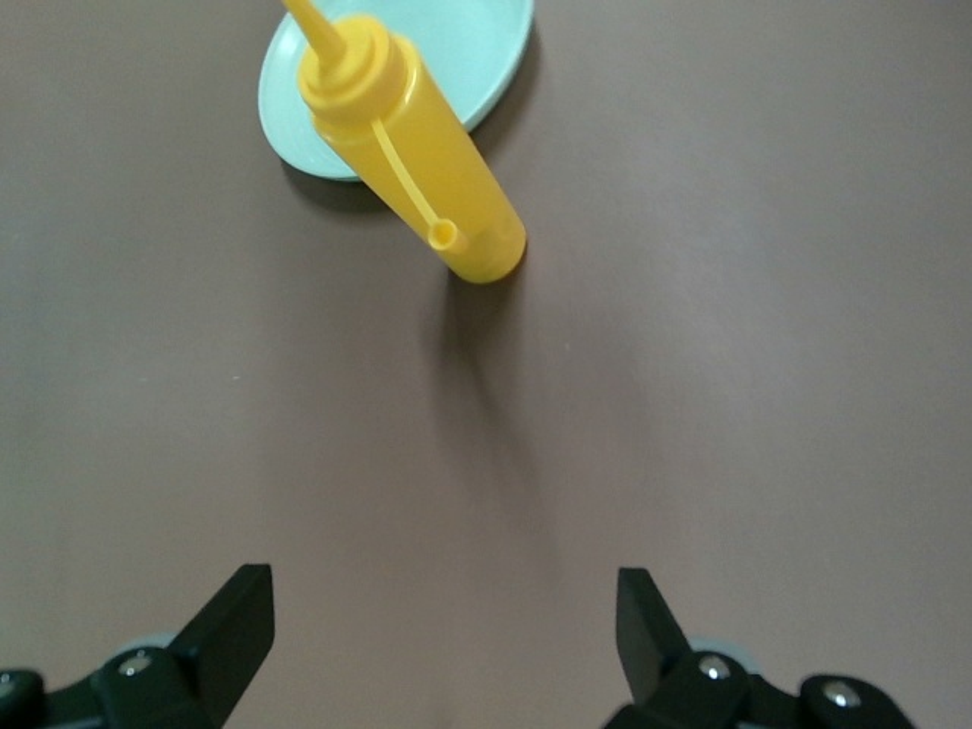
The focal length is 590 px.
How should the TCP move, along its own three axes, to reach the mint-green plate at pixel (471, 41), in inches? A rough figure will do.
Estimate: 0 inches right, 10 inches up and 9 inches forward.
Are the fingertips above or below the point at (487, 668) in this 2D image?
In the 2D image, the fingertips are above the point at (487, 668).
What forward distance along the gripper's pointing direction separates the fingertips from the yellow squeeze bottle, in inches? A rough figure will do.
About 2 inches, forward only.
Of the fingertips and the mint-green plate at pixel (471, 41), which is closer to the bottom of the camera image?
The fingertips are closer to the bottom edge than the mint-green plate at pixel (471, 41).
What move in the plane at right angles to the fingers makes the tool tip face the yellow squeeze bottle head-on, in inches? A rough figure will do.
1 inch left and 6 inches up to line up with the yellow squeeze bottle.
